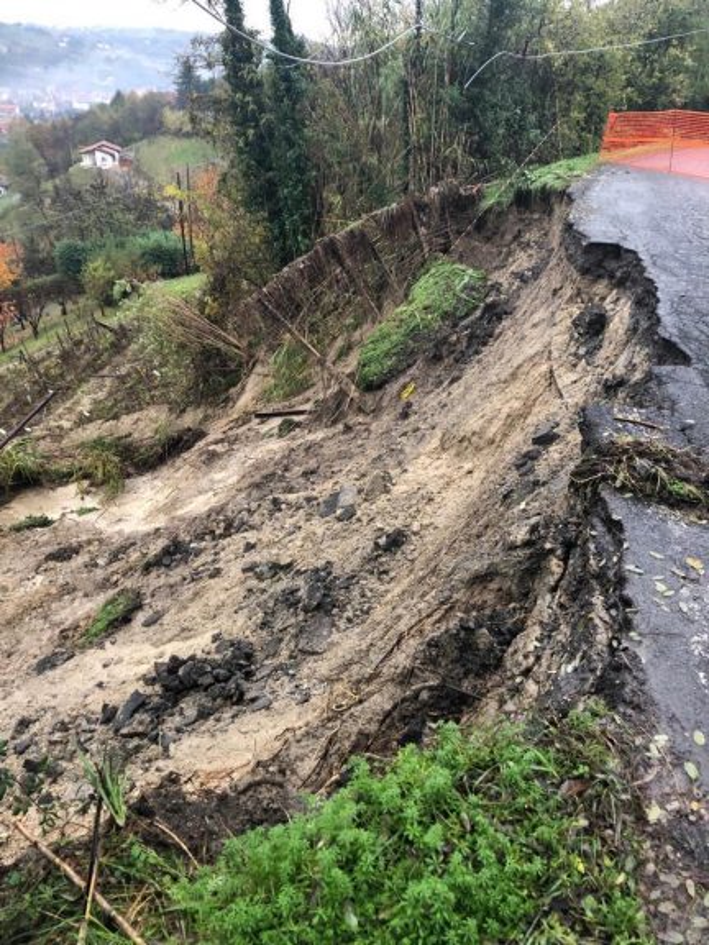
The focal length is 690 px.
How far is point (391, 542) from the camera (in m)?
5.215
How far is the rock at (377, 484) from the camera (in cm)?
616.2
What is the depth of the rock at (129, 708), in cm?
458.2
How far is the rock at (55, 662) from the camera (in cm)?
594.9
